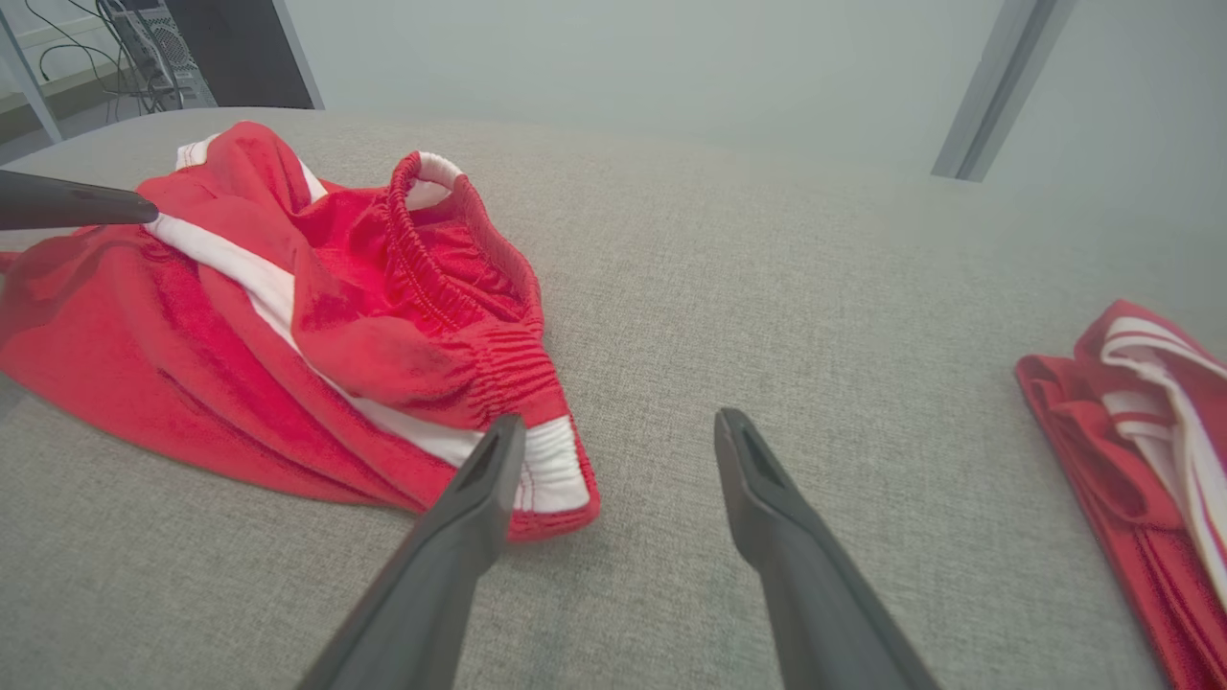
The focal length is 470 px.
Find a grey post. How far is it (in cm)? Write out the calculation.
Pixel: (996, 77)
Edge pixels: (974, 72), (1026, 98)
Size in pixels = sqrt((1026 - 974)^2 + (98 - 72)^2) = 58 px
Actual size ≈ 6.6 cm
Distance from the camera = focal length * actual size / size in pixels = 470 * 6.6 / 58 = 53.5 cm
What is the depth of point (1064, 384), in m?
0.167
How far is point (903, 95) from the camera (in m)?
0.546
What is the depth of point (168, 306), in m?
0.192
